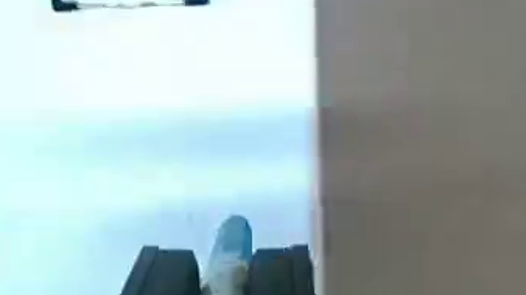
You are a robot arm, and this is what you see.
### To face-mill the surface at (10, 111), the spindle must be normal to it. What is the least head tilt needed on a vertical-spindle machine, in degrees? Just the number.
1

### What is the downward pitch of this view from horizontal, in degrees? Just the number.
78

